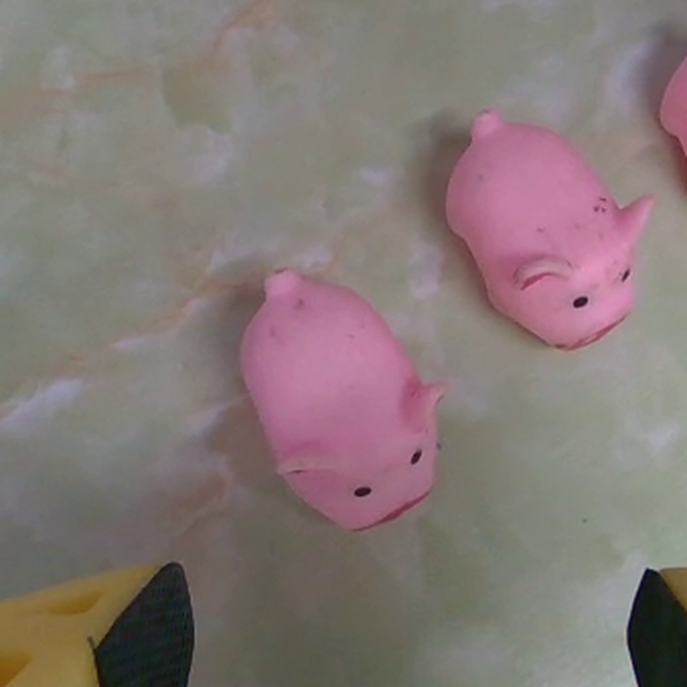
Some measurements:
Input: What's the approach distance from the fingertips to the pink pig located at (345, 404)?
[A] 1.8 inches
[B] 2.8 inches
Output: [A] 1.8 inches
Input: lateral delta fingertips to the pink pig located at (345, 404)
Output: 0.5 inches left
